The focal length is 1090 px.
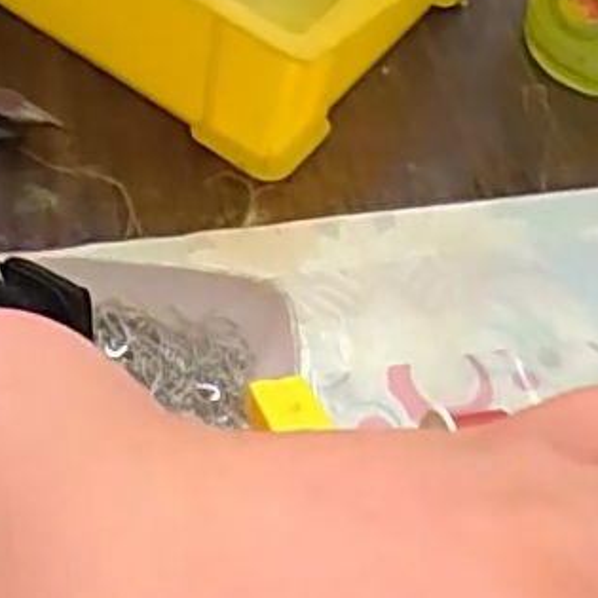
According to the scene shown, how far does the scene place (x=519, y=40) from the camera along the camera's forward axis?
479 millimetres

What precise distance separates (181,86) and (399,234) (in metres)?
0.098

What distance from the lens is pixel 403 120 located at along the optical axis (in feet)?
1.424

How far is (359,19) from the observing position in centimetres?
35.5

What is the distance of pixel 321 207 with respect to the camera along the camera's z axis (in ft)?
1.326

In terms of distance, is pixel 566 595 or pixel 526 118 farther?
pixel 526 118

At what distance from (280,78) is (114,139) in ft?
0.285

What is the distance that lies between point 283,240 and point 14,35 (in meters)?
0.148

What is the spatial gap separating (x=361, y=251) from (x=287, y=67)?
0.084 meters

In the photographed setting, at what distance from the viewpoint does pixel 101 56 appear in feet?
1.377

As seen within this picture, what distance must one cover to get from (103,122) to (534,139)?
171 millimetres

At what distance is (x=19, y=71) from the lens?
437 mm

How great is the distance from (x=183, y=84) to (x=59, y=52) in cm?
6.7

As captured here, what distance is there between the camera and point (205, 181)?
0.403 meters

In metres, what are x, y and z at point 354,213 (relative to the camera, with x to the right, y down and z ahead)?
(0.020, -0.032, 0.406)

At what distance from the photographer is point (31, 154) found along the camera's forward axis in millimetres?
393

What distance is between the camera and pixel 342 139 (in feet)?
1.379

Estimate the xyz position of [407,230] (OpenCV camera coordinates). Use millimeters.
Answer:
(40, -26, 410)

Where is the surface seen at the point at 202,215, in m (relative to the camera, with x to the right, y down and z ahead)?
(-0.035, -0.030, 0.392)
